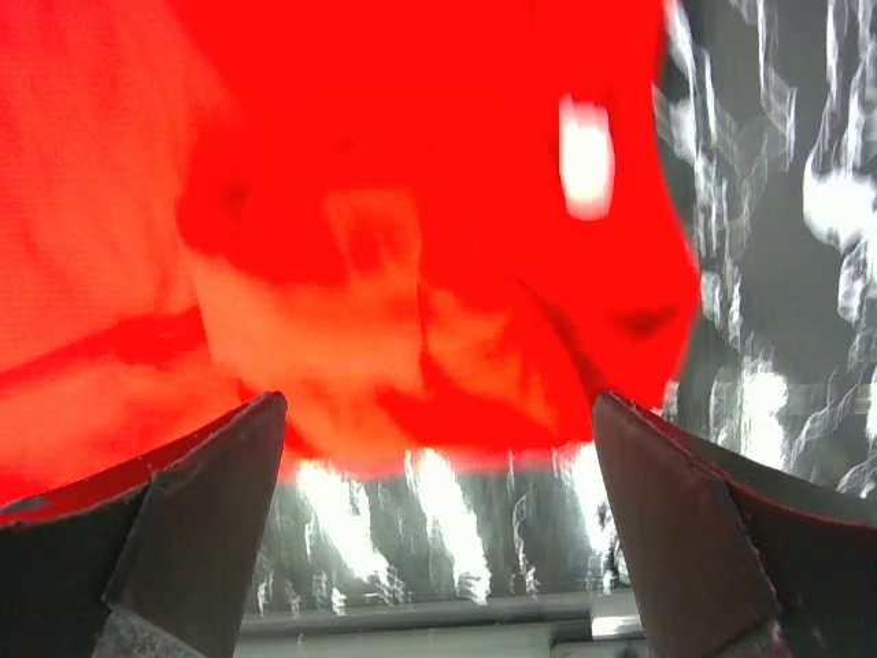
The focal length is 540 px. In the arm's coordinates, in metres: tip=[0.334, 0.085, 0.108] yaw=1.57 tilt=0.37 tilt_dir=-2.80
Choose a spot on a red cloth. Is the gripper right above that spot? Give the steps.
Red cloth: at (299, 199)
Where the gripper would land: (467, 273)
Error right in the picture ≈ -0.070 m
Error up in the picture ≈ 0.029 m
Picture right, in the arm's axes = (cos(yaw), sin(yaw)) = (cos(1.57), sin(1.57)) = (0.001, 1.000)
Picture up, in the arm's axes = (-sin(yaw), cos(yaw)) = (-1.000, 0.001)
Move = error right × picture right + error up × picture up = -0.070 × (0.001, 1.000) + 0.029 × (-1.000, 0.001) = (-0.029, -0.070) m
Goal = tip + move = (0.334, 0.085) + (-0.029, -0.070) = (0.305, 0.015) m
Length of the move = √((-0.029)² + (-0.070)²) = 0.076 m
Lined up (within 0.02 m)? 0.076 ≥ 0.02, so no
